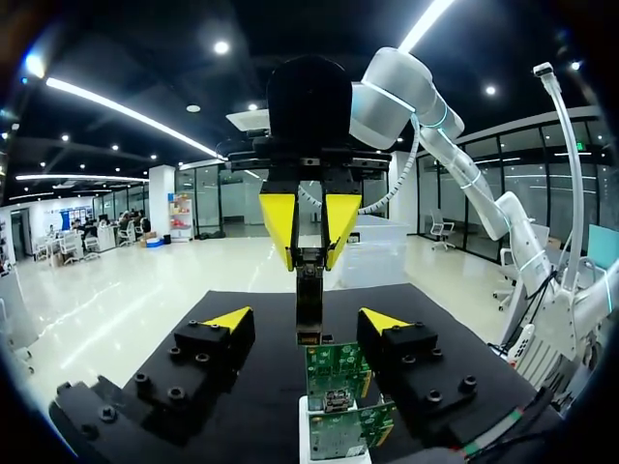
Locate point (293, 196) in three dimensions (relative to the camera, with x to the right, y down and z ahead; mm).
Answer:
(-12, -26, 134)

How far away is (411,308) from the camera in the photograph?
47.7 cm

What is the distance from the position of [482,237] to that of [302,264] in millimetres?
4926

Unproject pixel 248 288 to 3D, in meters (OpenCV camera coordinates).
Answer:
(-0.782, 0.655, 2.365)

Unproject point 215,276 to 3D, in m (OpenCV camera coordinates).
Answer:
(-1.411, 0.609, 2.704)

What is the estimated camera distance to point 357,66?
6.089 ft

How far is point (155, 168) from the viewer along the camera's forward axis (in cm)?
453.1

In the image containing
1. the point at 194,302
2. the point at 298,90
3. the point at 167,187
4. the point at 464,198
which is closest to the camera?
the point at 298,90

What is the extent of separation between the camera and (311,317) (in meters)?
0.10

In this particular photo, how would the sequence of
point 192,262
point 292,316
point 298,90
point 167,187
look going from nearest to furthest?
point 298,90
point 292,316
point 192,262
point 167,187

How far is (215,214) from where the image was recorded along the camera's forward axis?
536.3 cm

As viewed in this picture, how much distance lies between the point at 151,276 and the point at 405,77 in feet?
11.97

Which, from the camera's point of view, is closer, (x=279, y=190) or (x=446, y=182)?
(x=279, y=190)

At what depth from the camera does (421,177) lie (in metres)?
5.15

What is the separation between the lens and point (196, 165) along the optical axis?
5.17 meters

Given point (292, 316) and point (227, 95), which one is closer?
point (292, 316)

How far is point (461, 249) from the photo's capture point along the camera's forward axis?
3.84 meters

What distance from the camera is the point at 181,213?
5.03m

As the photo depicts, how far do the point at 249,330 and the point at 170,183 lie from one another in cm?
670.7

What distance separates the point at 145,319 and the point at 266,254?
103.57 inches

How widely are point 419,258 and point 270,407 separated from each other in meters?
3.95

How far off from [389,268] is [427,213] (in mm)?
3629

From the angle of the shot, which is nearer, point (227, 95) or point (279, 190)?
point (279, 190)
